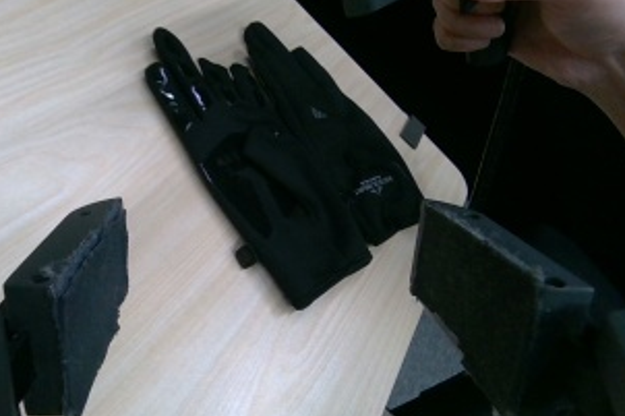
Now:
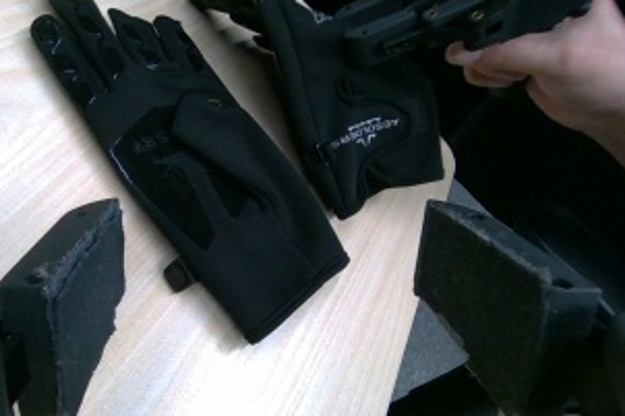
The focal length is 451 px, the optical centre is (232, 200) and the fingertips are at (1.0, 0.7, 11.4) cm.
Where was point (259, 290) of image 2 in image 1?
[304, 272]
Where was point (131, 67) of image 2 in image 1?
[215, 102]
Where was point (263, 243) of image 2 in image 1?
[307, 239]
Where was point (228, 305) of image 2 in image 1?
[281, 280]
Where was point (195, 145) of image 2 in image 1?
[259, 163]
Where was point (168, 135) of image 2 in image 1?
[240, 154]
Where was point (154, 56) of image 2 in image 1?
[231, 95]
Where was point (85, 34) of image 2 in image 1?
[184, 77]
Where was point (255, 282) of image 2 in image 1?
[301, 265]
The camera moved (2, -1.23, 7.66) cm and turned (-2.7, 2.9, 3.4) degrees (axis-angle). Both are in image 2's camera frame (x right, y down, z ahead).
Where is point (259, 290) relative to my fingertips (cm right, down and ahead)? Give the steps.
Match in image 1: (304, 272)
Lens distortion: small
Without the rotation = (304, 272) rotated by (2.7, -2.9, -3.4) degrees = (284, 246)
Disparity in y = 246 - 290 = -44 px
Pixels from centre = 246 - 200 = 46 px
Depth = (focal length * move down - pixels from centre * move ahead) / disparity = (451 * (-1.23) - 46 * 7.66) / (-44) = (-554.73 - 352.36) / (-44) = -907.09 / (-44) = 20.6 cm
Right of the camera = (x - centre x) * depth / focal length = (259 - 232) * 20.6 / 451 = 1.2 cm
Down from the camera = (y - centre y) * depth / focal length = (290 - 200) * 20.6 / 451 = 4.1 cm
Offset = (right, down, depth) - fingertips = (1.2, 4.1, 20.6) - (1.0, 0.7, 11.4) = (0.2, 3.4, 9.2) cm
If I closed now, would that point be between the fingertips? no
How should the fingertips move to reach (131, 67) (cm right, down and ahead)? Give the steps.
Match in image 1: (215, 102)
Lens distortion: small
Without the rotation = (215, 102) rotated by (2.7, -2.9, -3.4) degrees = (185, 81)
Disparity in x = 185 - 131 = 54 px
Pixels from centre = 185 - 232 = -47 px
Depth = (focal length * move right - pixels from centre * move ahead) / disparity = (451 * 2 - (-47) * 7.66) / 54 = (902 - (-360.02)) / 54 = 1262.02 / 54 = 23.4 cm
Right of the camera = (x - centre x) * depth / focal length = (131 - 232) * 23.4 / 451 = -5.2 cm
Down from the camera = (y - centre y) * depth / focal length = (67 - 200) * 23.4 / 451 = -6.9 cm
Offset = (right, down, depth) - fingertips = (-5.2, -6.9, 23.4) - (1.0, 0.7, 11.4) = (-6.2, -7.6, 12.0) cm
If I closed now, would that point be between the fingertips? no
